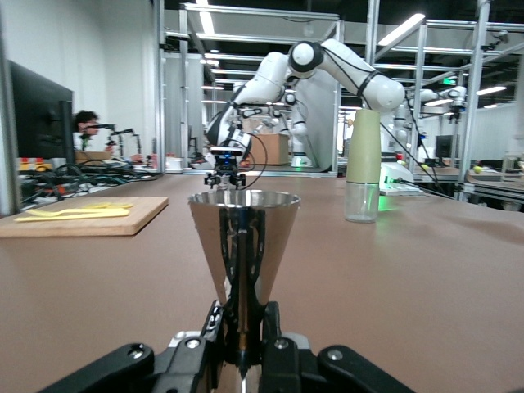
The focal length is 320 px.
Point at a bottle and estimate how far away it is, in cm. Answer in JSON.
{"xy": [363, 178], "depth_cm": 65.2}
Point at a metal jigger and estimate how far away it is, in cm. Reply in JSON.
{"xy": [242, 225], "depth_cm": 11.2}
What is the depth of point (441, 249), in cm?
48.4
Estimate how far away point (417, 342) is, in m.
0.24
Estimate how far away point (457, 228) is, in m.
0.63
